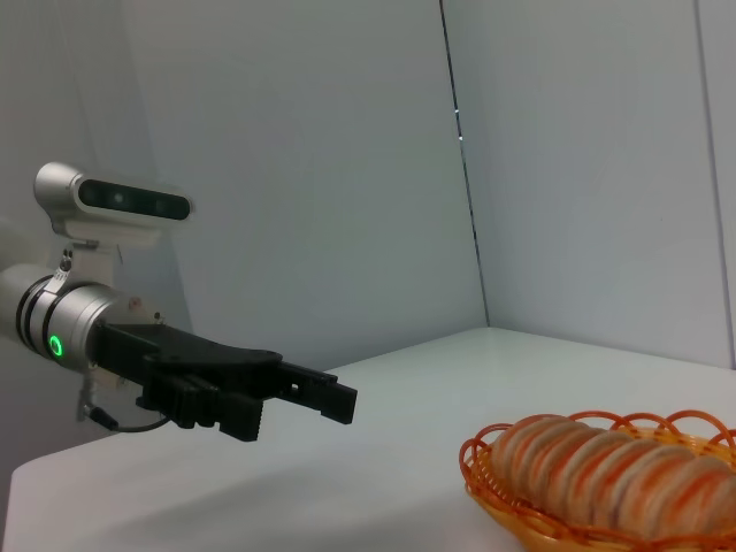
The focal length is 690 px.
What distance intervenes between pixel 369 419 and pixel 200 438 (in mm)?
179

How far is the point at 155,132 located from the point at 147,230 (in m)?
0.387

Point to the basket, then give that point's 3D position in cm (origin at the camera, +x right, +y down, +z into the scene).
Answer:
(521, 520), at (7.7, 12.8, 37.0)

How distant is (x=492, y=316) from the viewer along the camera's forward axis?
3.159 feet

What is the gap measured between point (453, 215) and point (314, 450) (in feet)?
1.416

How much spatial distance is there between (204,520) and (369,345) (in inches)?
16.62

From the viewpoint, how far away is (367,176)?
2.923 ft

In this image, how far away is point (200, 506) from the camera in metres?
0.541

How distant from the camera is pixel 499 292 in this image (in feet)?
3.063

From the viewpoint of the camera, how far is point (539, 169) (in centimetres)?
79.7

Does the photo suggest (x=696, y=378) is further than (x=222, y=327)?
No

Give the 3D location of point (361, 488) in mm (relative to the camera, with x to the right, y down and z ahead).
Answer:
(-11, 156, 518)

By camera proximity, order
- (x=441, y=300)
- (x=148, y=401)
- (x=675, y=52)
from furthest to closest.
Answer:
1. (x=441, y=300)
2. (x=675, y=52)
3. (x=148, y=401)

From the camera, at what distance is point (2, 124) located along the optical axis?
0.825m

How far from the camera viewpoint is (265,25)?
0.830 metres

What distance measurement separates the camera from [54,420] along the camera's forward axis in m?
0.978

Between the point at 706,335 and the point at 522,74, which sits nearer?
the point at 706,335

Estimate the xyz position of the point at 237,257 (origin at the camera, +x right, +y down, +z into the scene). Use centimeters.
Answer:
(-16.7, -2.5, 84.1)

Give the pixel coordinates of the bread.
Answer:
(610, 466)

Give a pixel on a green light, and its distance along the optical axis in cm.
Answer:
(53, 343), 43.1 cm
